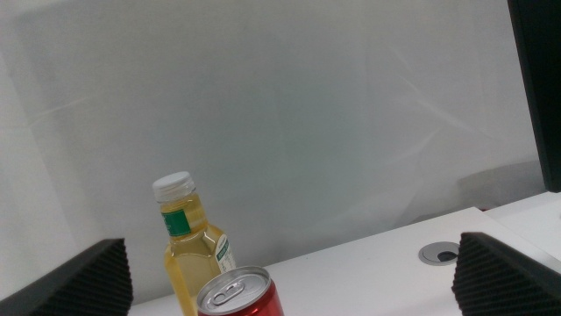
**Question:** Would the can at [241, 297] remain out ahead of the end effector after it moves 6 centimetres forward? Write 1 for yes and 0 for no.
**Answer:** 1

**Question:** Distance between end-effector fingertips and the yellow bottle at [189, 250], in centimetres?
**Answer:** 30.6 centimetres

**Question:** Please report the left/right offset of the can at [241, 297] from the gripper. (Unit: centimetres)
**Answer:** Left 3.2 centimetres

